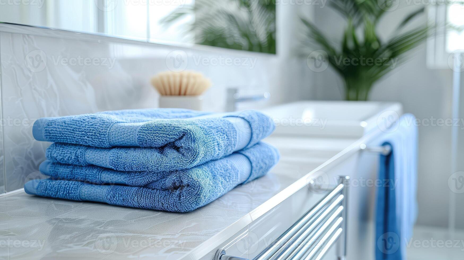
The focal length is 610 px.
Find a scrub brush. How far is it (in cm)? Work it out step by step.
Pixel: (180, 83)
Edges: (151, 82), (210, 84)
Size in pixels = √((210 − 151)² + (84 − 82)²) = 59 px
Actual size ≈ 11.6 cm
Distance = focal length × actual size / size in pixels = 610 × 11.6 / 59 = 119.9 cm
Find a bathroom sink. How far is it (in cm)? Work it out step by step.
Pixel: (333, 117)
Edges: (265, 113), (401, 113)
Size in pixels = 401 − 265 = 136 px
Actual size ≈ 37.9 cm
Distance = focal length × actual size / size in pixels = 610 × 37.9 / 136 = 170.0 cm
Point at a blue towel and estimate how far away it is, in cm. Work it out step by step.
Pixel: (157, 185)
Edges: (27, 193), (276, 161)
Size in pixels = √((276 − 27)² + (193 − 161)²) = 251 px
Actual size ≈ 36.2 cm
Distance = focal length × actual size / size in pixels = 610 × 36.2 / 251 = 88.0 cm
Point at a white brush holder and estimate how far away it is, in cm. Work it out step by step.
Pixel: (181, 102)
Edges: (159, 101), (202, 102)
Size in pixels = √((202 − 159)² + (102 − 101)²) = 43 px
Actual size ≈ 8.3 cm
Distance = focal length × actual size / size in pixels = 610 × 8.3 / 43 = 117.7 cm
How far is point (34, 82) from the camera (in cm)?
99.2
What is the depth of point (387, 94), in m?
2.30
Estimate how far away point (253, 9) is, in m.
1.68
